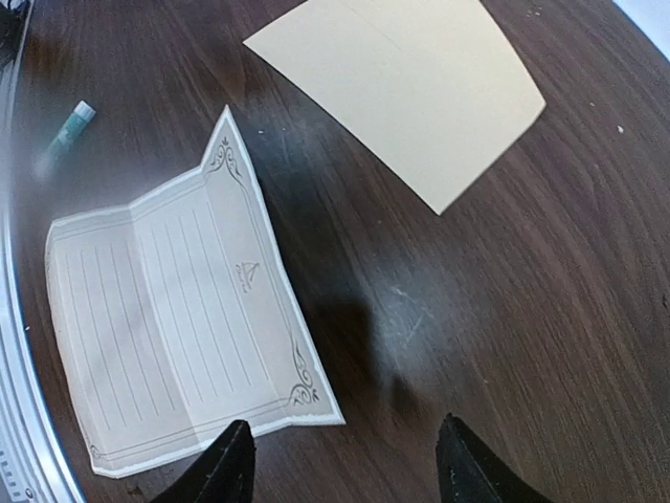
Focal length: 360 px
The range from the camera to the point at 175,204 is 235 millimetres.
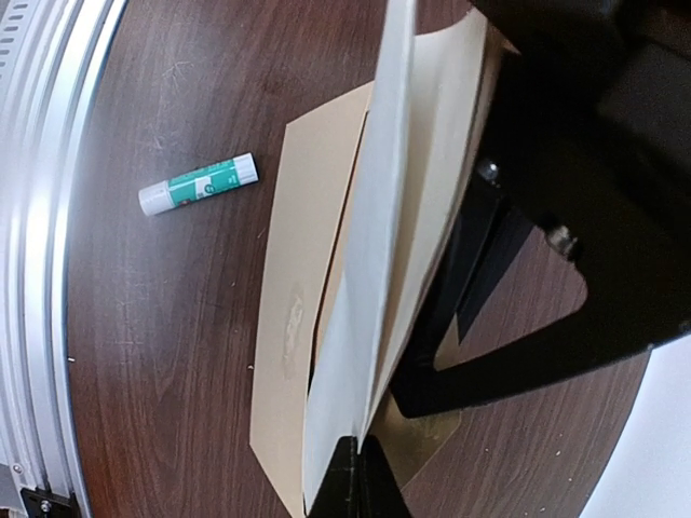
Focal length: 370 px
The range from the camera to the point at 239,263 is 253 millimetres.
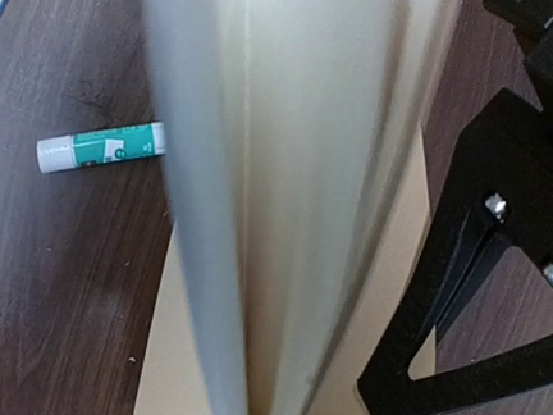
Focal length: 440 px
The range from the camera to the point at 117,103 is 250 millimetres.
